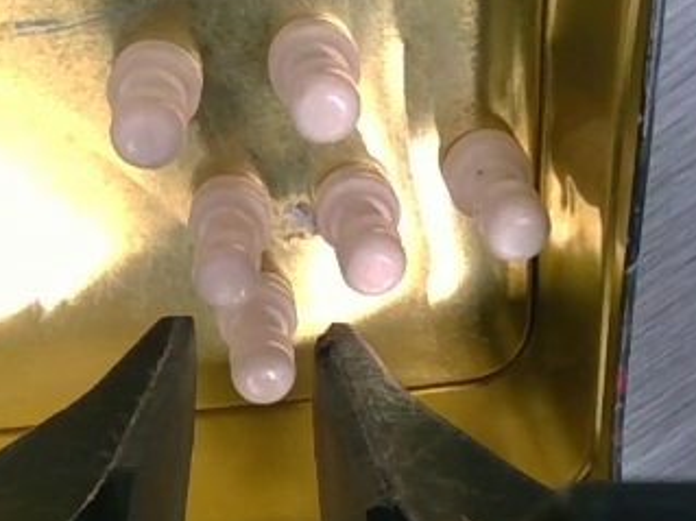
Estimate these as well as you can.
### Depth check: is the point at (376,485) in front of the point at (420,20) from the camera's point of view?
(a) No
(b) Yes
(b) Yes

### Find the distance between the point at (598,371) and the point at (513,410).
(a) 28 millimetres
(b) 47 millimetres
(c) 17 millimetres
(b) 47 millimetres

### Guess how far the point at (598,371) is from the lens.
(a) 149 millimetres
(b) 225 millimetres
(a) 149 millimetres

### Give the depth of the point at (173,413) relative to the camera.
(a) 115 millimetres
(b) 199 millimetres
(a) 115 millimetres

### Camera-to-point at (513,410) range?
(a) 195 millimetres
(b) 59 millimetres
(c) 88 millimetres
(d) 131 millimetres
(a) 195 millimetres

